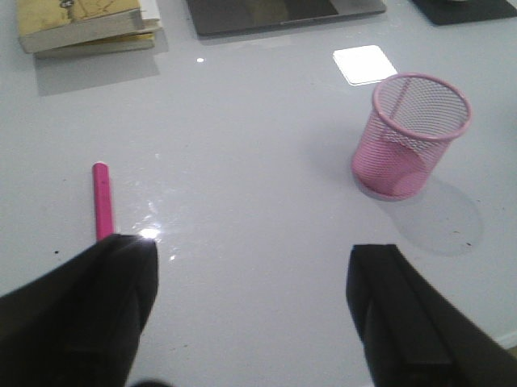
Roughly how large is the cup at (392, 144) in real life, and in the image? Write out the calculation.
Real size ≈ 12.4 cm
Edge pixels: (363, 184), (442, 80)
Size in pixels = √((442 - 363)² + (184 - 80)²) = 131 px
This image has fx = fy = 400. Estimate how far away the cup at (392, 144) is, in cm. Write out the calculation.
Depth = focal length · real size / size in pixels = 400 · 12.4 / 131 = 37.9 cm
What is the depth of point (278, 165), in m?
0.433
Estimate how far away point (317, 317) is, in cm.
33.4
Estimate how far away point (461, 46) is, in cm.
58.5
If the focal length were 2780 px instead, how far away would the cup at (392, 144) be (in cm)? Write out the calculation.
Depth = focal length · real size / size in pixels = 2780 · 12.4 / 131 = 263.1 cm
